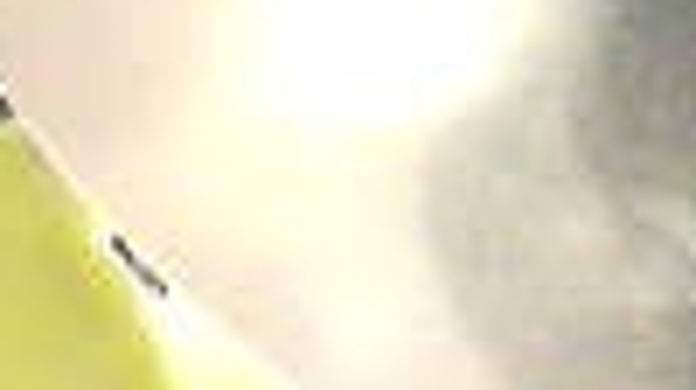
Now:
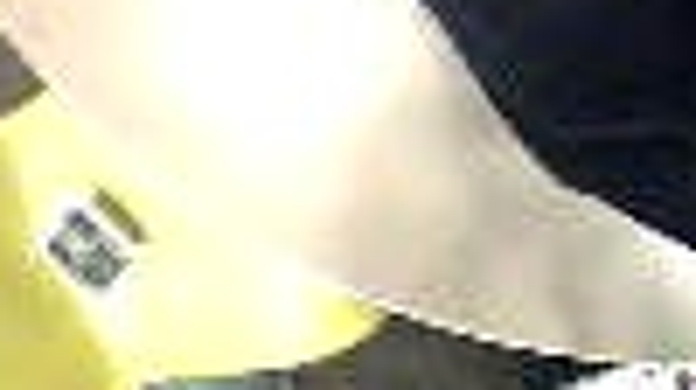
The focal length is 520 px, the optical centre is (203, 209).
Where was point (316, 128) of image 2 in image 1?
[340, 151]
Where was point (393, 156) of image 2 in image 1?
[504, 230]
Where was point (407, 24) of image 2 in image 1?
out of view
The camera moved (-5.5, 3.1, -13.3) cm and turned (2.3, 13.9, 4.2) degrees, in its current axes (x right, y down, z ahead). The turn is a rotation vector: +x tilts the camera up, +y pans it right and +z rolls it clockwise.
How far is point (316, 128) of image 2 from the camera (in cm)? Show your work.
In image 1: (340, 151)
Lens distortion: small
Corrected for the turn = (340, 151) rotated by (-2.3, -13.9, -4.2) degrees = (207, 169)
Disparity in x = 207 - 316 = -109 px
Pixels from centre = 207 - 203 = 4 px
Depth = (focal length * move right - pixels from centre * move ahead) / disparity = (520 * (-5.5) - 4 * (-13.3)) / (-109) = (-2860 - (-53.2)) / (-109) = -2806.8 / (-109) = 25.8 cm
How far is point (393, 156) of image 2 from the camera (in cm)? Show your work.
In image 1: (504, 230)
Lens distortion: too large to triangulate
Depth ~ 24.3 cm
